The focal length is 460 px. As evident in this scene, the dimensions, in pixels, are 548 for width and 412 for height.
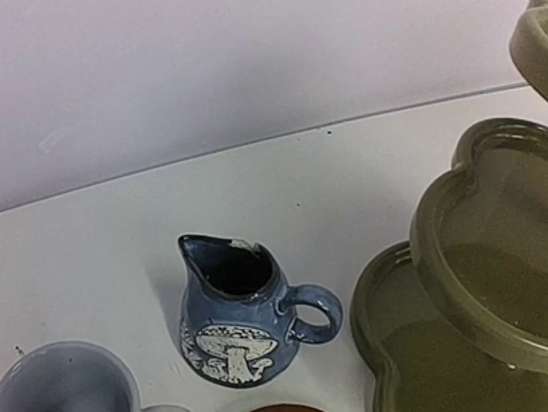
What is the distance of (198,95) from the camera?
502mm

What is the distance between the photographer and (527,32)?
0.162 m

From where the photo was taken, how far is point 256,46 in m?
0.490

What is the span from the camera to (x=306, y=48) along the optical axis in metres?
0.519

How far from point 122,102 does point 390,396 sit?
0.386 meters

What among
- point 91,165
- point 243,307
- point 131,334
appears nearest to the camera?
point 243,307

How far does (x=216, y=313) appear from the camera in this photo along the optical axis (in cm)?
28.7

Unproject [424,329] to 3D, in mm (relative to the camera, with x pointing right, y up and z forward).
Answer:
(124, -100, 353)

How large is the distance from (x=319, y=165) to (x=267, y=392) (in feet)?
0.920

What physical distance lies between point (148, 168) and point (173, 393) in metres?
0.296

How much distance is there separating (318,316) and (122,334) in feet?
0.525

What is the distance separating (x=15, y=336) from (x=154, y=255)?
15.0 centimetres

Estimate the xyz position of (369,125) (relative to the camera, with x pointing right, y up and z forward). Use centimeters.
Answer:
(12.7, 10.7, 59.4)

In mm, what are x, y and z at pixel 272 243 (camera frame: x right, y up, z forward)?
(-1, -35, 432)

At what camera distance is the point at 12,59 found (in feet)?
1.249

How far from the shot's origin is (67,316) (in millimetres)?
362

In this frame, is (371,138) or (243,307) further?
(371,138)

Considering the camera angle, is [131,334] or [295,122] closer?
[131,334]

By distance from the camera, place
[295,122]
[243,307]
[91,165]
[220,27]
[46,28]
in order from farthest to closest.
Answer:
[295,122] → [91,165] → [220,27] → [46,28] → [243,307]

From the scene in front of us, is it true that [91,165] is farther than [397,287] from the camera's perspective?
Yes

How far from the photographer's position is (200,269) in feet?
1.019

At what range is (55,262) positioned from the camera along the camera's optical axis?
40.6 cm

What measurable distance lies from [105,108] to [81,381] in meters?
0.308
